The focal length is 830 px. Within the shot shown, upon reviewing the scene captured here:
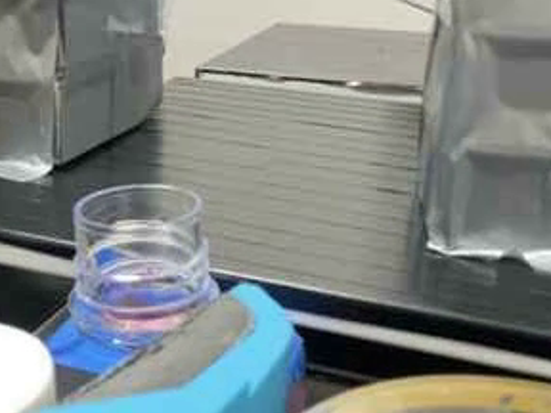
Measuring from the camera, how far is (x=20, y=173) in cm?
32.2

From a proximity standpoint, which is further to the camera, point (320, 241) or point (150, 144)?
point (150, 144)

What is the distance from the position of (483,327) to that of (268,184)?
121mm

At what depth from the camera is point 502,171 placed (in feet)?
0.869

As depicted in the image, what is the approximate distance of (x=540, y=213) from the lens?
267 mm

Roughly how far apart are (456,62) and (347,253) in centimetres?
6.7

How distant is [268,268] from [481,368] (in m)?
0.066

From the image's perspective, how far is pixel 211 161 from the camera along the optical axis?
1.154ft

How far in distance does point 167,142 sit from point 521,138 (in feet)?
0.547

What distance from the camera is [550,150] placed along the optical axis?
26.1 centimetres

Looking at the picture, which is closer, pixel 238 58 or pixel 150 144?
pixel 150 144

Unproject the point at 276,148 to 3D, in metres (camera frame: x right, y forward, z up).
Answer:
(0.000, 0.373, 0.026)

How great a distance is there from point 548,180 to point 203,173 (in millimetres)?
133

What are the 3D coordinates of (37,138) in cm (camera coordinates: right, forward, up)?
(-9.5, 32.4, 2.7)

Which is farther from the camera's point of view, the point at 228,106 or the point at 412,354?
the point at 228,106

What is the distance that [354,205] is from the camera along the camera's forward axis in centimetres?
31.1

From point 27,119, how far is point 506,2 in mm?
181

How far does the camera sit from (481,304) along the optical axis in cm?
24.1

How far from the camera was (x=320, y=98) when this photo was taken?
0.455 m

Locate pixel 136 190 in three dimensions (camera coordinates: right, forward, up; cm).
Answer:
(-3.7, 22.0, 0.4)

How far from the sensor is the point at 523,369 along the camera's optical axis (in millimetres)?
231

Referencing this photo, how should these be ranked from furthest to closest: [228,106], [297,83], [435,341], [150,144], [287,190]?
[297,83] → [228,106] → [150,144] → [287,190] → [435,341]

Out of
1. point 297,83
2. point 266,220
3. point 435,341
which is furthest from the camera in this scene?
point 297,83
